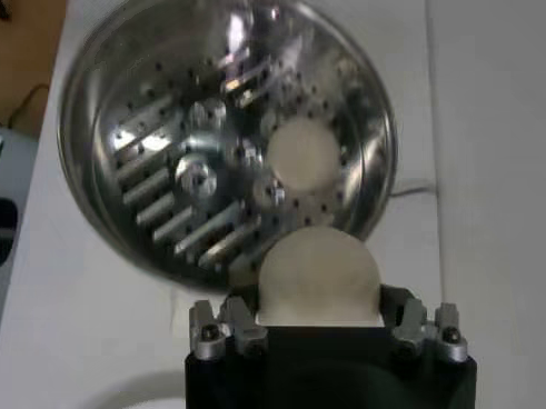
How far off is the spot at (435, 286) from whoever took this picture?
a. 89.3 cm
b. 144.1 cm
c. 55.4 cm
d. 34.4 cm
c
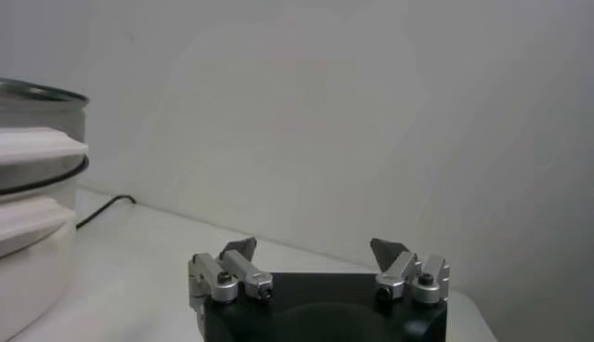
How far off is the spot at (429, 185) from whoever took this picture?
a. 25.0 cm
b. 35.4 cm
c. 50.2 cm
c
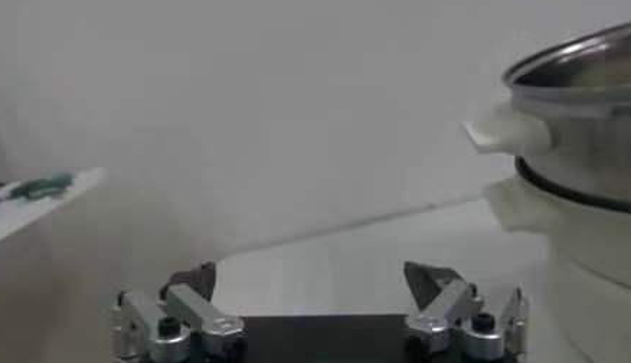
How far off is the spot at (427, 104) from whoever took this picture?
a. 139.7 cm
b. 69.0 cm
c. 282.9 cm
b
